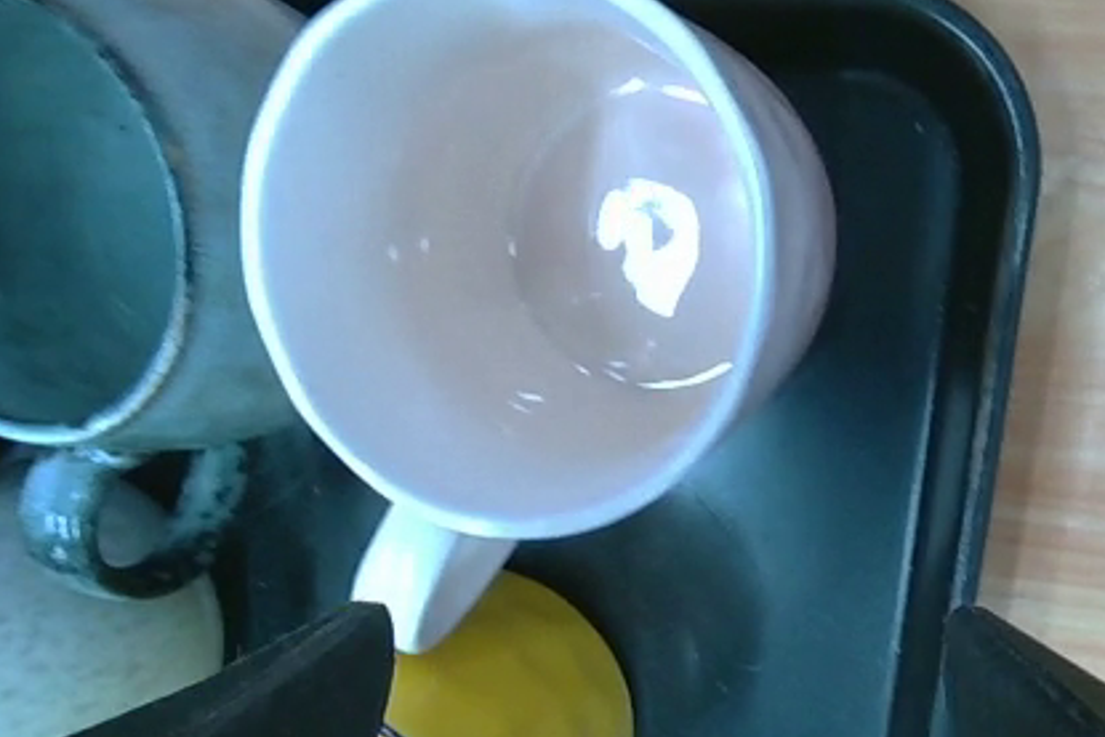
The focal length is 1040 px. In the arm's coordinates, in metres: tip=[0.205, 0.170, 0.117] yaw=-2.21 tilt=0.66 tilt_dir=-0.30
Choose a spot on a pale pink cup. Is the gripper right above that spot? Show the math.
Pale pink cup: pixel (541, 214)
Where the gripper would land: (789, 477)
Error right in the picture: about -0.055 m
Error up in the picture: about 0.061 m
Picture right, in the arm's axes = (cos(yaw), sin(yaw)) = (cos(-2.21), sin(-2.21)) = (-0.597, -0.803)
Picture up, in the arm's axes = (-sin(yaw), cos(yaw)) = (0.803, -0.597)
Move = error right * picture right + error up * picture up = -0.055 * (-0.597, -0.803) + 0.061 * (0.803, -0.597) = (0.082, 0.008) m
New position = tip + move = (0.205, 0.170) + (0.082, 0.008) = (0.287, 0.178) m
Distance to move = sqrt(0.082^2 + 0.008^2) = 0.082 m
Lined up (within 0.02 m)? 0.082 >= 0.02, so no
